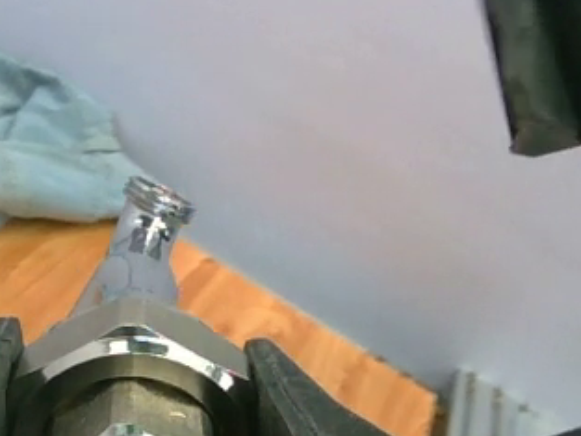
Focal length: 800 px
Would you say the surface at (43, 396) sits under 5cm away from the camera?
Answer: No.
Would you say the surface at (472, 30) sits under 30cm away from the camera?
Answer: No.
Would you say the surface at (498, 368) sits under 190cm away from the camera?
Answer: Yes.
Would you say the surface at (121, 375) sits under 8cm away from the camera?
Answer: No.
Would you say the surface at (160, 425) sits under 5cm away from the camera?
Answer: No.
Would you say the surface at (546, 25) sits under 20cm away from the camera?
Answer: No.
